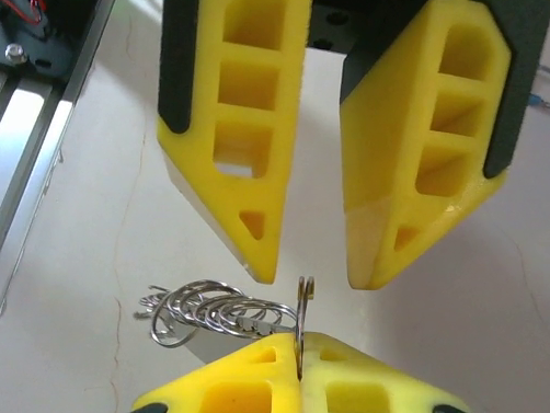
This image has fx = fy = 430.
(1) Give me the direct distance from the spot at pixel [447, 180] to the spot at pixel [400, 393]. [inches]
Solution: I get 1.9 inches.
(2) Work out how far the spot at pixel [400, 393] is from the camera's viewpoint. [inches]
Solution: That's 2.6 inches.
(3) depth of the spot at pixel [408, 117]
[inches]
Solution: Approximately 3.4 inches.
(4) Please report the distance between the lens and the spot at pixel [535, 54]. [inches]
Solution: Approximately 3.4 inches.
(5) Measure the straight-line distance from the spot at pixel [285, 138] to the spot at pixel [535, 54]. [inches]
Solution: I get 2.2 inches.
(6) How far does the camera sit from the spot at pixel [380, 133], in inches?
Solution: 3.9 inches or so.
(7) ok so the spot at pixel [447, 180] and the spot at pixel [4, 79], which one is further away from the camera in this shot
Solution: The spot at pixel [4, 79] is further.
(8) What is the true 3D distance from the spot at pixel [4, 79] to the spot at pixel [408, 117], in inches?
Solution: Looks like 12.9 inches.
